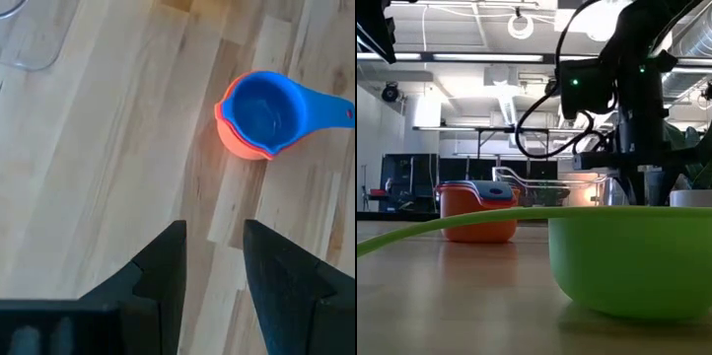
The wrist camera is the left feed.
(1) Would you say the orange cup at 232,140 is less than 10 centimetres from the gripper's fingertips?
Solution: nope
